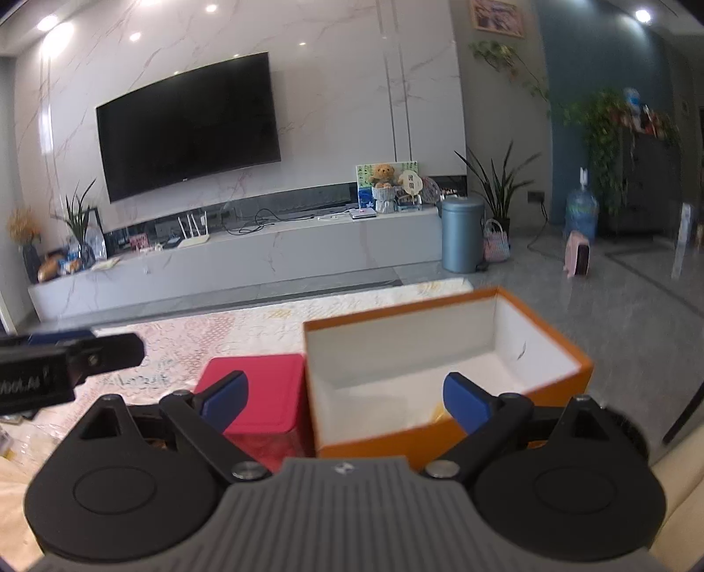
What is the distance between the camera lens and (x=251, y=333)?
24.51 inches

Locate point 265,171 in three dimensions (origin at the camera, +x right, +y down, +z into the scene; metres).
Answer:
(-0.494, -0.738, 1.824)

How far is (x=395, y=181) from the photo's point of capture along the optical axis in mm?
1872

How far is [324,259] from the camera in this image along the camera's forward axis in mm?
1845

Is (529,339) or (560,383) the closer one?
(560,383)

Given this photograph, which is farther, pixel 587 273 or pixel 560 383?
pixel 587 273

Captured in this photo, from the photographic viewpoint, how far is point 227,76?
146.1 cm

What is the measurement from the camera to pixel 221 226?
193.1cm

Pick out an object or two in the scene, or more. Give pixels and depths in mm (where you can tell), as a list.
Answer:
- red lidded container [260, 392]: 301 mm
- lace-covered worktop [247, 330]
- orange box [389, 441]: 243 mm

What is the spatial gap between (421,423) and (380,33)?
2.065 m

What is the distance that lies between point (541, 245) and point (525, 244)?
0.421ft

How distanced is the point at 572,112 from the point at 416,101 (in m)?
1.173

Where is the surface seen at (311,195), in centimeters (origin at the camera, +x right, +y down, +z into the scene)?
(-22.5, -60.7, 193.3)

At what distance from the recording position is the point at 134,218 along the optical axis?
182.7cm

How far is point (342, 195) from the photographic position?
1.953 m

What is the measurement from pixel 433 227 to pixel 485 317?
144.6cm

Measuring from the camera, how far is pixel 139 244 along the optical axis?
6.228 ft

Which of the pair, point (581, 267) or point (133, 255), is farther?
point (133, 255)
